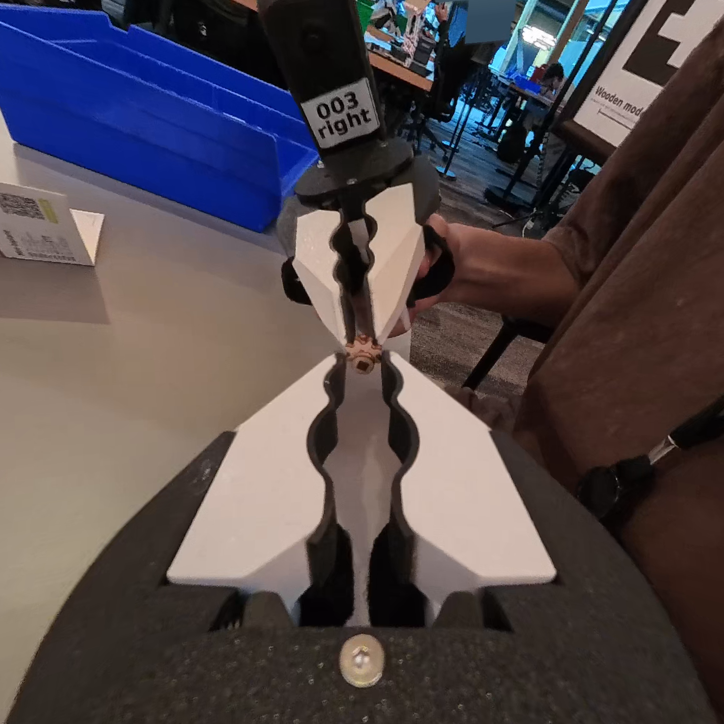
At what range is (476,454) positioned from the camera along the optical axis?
87 millimetres

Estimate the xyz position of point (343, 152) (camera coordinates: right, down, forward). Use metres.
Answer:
(-0.011, -0.129, 0.250)

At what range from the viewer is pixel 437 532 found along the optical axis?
0.222 ft

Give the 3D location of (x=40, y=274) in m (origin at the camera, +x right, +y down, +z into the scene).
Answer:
(-0.241, -0.064, 0.297)

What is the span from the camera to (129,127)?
0.396 m

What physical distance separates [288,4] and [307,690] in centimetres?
24.8

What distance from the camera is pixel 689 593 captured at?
15.8 centimetres

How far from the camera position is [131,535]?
68mm

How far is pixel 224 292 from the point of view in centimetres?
35.1

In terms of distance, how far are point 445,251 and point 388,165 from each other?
56mm

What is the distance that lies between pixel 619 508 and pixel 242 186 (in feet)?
1.420

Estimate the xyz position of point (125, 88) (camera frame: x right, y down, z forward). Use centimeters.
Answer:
(-21.3, -24.4, 37.1)

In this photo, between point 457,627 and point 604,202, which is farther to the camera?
point 604,202

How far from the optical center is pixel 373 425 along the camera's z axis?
0.288 m

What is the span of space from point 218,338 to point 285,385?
6.8cm

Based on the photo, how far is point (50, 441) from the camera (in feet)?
0.675

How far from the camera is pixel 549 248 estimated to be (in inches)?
15.65

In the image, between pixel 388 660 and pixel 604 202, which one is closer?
pixel 388 660

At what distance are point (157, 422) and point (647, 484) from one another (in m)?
0.282

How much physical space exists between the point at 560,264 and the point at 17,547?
460mm
